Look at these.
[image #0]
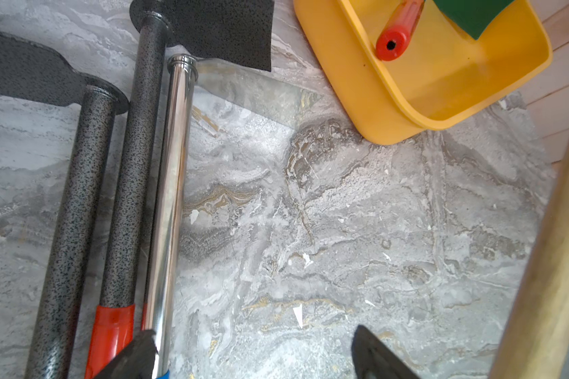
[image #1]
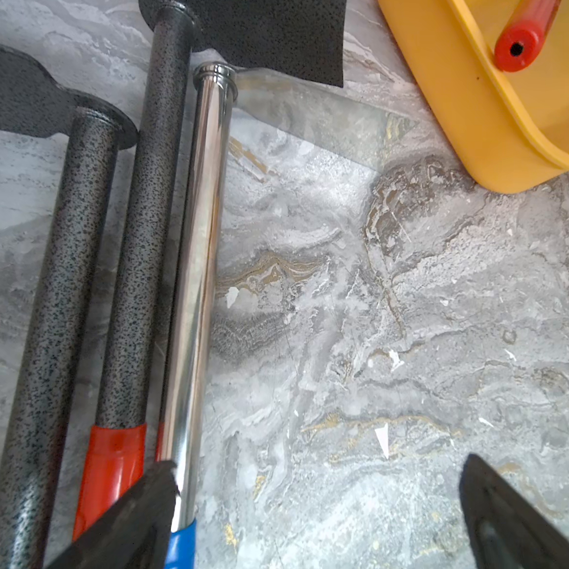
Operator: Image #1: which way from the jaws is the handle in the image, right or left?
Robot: Right
